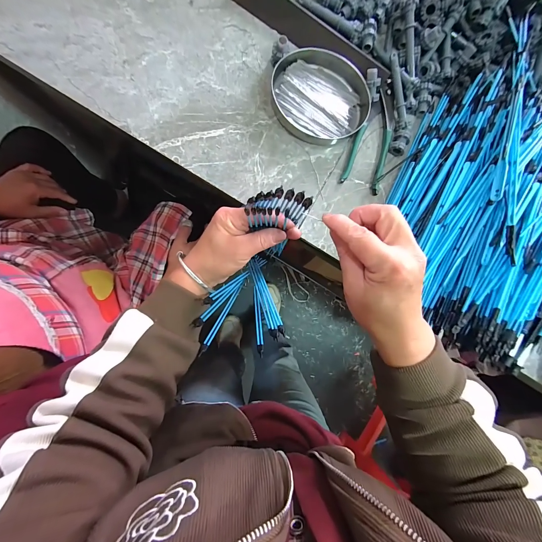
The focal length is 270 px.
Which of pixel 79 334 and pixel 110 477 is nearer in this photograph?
pixel 110 477

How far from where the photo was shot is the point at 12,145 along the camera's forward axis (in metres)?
0.563

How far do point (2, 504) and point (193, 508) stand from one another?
4.69 inches

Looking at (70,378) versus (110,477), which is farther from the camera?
(70,378)

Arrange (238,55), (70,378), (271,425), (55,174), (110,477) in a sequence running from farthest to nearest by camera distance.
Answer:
(55,174)
(238,55)
(271,425)
(70,378)
(110,477)

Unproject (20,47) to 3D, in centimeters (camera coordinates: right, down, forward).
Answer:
(-31.5, -28.0, 34.0)

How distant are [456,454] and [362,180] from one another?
1.101 feet

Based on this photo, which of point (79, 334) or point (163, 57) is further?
point (79, 334)

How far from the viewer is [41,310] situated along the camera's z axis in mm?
364

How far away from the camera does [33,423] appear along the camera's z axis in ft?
0.735

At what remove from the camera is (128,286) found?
0.512 m

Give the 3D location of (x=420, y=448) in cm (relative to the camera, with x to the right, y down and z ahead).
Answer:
(13.3, 15.8, 24.1)

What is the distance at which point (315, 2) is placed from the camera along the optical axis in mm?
375

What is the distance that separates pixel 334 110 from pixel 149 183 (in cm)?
88.4

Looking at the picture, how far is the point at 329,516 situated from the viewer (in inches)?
7.01

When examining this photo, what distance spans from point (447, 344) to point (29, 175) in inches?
31.15

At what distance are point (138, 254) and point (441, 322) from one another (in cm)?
53.0

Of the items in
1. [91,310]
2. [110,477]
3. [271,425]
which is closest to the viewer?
[110,477]

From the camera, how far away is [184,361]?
28.6 cm

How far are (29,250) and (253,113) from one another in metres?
0.423

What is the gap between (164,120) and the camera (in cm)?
36.4

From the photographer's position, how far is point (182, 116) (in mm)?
367

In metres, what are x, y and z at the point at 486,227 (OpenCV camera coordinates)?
(0.279, -0.057, 0.350)
